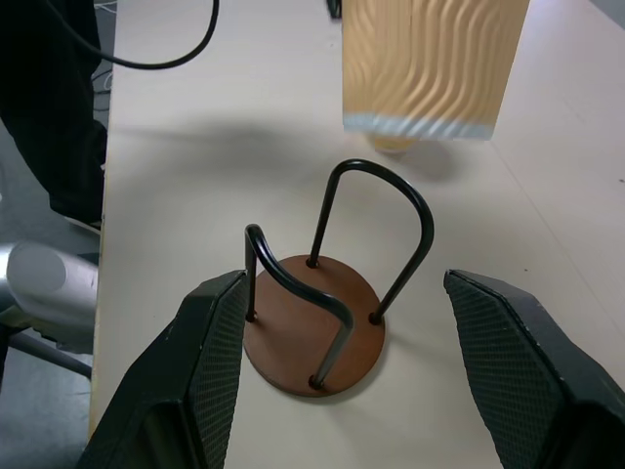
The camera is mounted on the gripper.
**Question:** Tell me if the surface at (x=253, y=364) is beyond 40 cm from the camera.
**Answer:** No.

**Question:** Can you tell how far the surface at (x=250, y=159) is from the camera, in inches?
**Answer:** Depth: 14.0 in.

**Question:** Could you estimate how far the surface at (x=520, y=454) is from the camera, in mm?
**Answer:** The camera is 69 mm from the surface at (x=520, y=454).

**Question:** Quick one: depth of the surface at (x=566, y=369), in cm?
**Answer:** It's about 6.2 cm away.

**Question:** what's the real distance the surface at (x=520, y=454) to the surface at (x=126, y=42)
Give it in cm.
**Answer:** It's about 50.2 cm.

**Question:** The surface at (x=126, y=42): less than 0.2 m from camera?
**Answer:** No.

